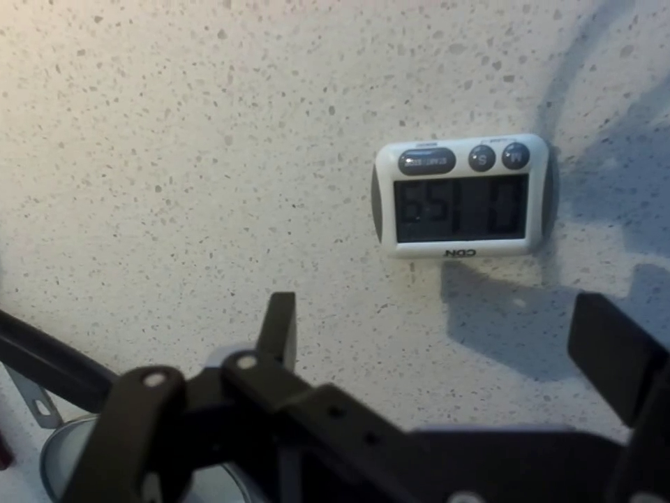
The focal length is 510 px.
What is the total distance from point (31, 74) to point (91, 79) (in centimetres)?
3.4

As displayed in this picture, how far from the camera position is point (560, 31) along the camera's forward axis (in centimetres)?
22.6

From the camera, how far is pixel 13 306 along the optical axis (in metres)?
0.345

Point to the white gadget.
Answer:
(537,236)

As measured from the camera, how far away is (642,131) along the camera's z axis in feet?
0.789

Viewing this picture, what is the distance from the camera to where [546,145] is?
0.818 ft

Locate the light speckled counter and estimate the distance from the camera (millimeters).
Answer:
(197, 175), 282 millimeters

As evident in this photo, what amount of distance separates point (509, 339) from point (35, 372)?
12.05 inches

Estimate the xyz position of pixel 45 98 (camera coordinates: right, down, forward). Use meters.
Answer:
(-0.155, -0.082, 0.274)

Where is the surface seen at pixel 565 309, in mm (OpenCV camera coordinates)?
(129, 32, 288)

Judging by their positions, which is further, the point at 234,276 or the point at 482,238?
the point at 234,276

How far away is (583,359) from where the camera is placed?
15.2 cm

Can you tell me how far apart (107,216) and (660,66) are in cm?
29.5

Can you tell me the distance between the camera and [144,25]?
0.250 metres

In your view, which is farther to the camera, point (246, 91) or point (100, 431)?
point (246, 91)

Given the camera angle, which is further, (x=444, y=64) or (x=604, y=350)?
(x=444, y=64)

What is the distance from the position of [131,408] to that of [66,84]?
0.761 feet

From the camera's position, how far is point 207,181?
28.3cm

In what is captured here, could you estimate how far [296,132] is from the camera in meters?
0.263
